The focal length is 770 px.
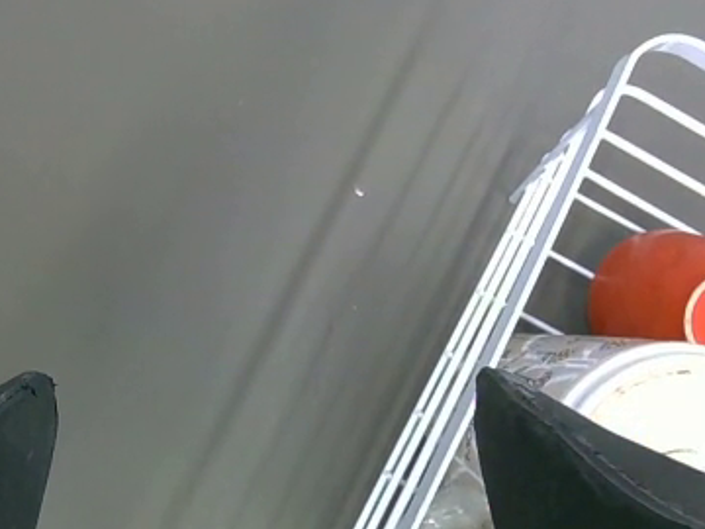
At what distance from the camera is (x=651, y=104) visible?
15.26 inches

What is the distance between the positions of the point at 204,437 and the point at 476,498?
12.1 centimetres

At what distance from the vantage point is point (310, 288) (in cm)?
34.7

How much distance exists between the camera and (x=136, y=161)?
1.101 feet

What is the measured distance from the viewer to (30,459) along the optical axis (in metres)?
0.128

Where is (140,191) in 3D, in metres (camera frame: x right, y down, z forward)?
(-0.095, -0.033, 0.335)

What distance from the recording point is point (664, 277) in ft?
1.041

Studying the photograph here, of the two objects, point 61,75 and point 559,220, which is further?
point 61,75

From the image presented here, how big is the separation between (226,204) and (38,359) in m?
0.107

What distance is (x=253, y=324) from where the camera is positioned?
0.340 m

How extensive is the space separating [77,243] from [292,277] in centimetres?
9.7

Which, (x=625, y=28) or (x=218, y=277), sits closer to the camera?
(x=218, y=277)

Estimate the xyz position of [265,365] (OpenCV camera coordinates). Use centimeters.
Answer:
(-3.9, 4.5, 33.9)

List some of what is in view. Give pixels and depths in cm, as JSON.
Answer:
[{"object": "rack", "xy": [543, 308], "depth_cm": 36.9}, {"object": "red-orange cup", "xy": [678, 287], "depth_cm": 30.9}]

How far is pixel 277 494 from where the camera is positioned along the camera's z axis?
33.5 cm

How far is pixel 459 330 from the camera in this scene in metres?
0.342

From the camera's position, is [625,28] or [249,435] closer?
[249,435]

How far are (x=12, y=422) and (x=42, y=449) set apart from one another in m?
0.019
